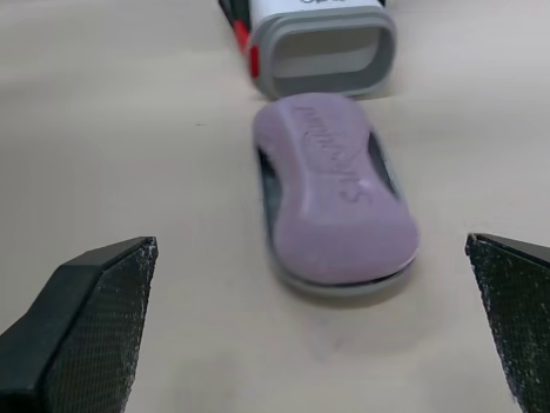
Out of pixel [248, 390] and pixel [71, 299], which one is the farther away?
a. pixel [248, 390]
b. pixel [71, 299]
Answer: a.
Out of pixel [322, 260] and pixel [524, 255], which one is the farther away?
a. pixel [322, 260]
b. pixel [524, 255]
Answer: a.
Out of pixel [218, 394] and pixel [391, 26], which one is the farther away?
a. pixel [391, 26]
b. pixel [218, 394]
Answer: a.
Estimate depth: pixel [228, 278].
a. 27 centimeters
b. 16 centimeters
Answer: b.
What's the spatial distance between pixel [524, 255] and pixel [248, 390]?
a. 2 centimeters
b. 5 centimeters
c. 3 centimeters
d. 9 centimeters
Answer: d.
